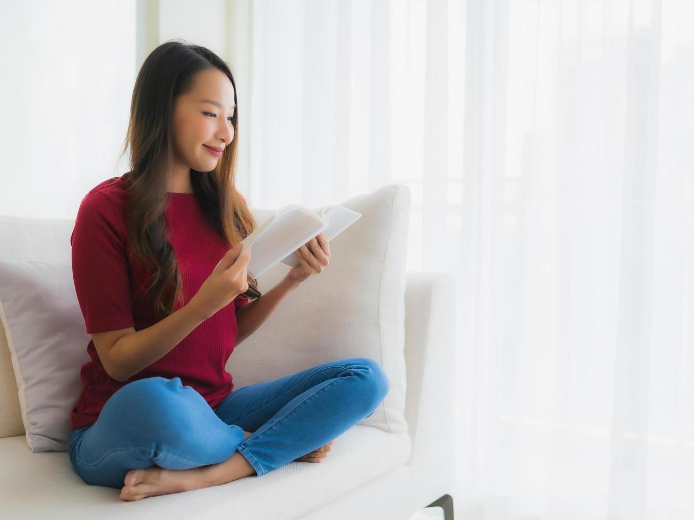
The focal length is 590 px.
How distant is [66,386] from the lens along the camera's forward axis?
126 cm

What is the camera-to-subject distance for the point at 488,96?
76.2 inches

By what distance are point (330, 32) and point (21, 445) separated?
181cm

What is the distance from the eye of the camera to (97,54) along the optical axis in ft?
7.21

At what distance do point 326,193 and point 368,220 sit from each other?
3.06 ft

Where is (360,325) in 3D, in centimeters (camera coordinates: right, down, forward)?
(3, 15, 138)

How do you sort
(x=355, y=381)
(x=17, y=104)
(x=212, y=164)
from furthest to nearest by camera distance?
(x=17, y=104)
(x=212, y=164)
(x=355, y=381)

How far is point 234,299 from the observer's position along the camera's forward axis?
1.45 meters

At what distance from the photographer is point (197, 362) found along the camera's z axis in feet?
3.94

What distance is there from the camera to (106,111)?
2233mm

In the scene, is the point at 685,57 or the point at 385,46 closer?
the point at 685,57

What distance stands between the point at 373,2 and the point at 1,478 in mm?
1913

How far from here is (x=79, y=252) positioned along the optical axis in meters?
1.12

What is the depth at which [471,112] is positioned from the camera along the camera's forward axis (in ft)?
6.43

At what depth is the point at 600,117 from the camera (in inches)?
68.1

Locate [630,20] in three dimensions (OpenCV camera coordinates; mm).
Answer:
(796, -672, 1656)

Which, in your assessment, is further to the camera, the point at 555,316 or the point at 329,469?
the point at 555,316

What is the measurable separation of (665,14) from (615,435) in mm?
1182

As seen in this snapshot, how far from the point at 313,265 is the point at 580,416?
3.38 ft

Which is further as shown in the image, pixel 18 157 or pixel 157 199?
pixel 18 157

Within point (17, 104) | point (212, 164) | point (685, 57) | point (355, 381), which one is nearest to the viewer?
point (355, 381)

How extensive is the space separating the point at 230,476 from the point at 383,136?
4.82 ft

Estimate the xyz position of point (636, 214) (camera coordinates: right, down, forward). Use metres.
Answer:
(0.82, -0.13, 1.67)
